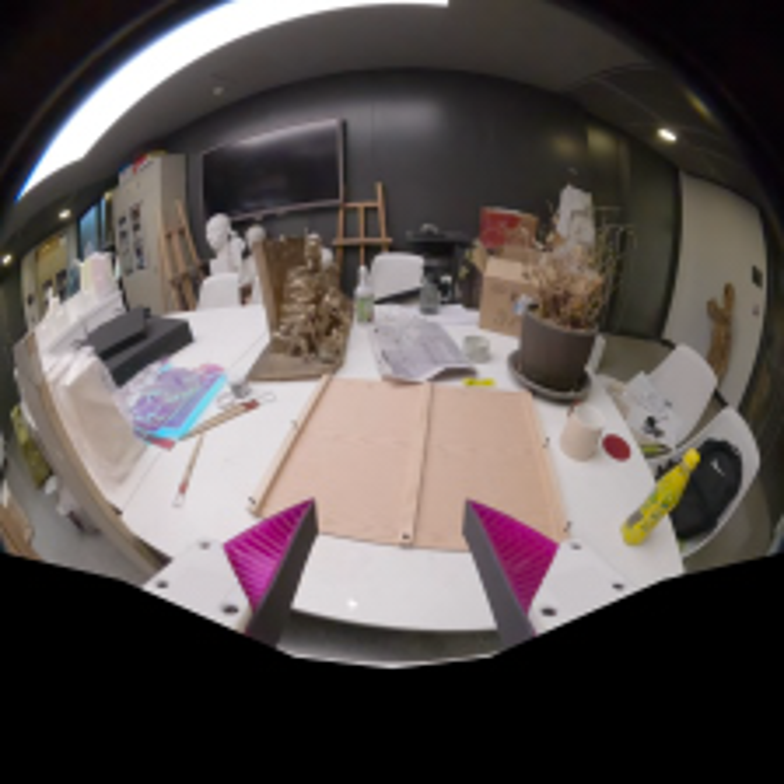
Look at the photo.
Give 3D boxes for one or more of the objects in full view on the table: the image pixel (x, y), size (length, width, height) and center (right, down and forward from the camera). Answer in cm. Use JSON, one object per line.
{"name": "beige folding board", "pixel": [383, 463], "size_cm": [55.8, 44.0, 1.9], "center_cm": [5.8, 11.4, 62.5]}

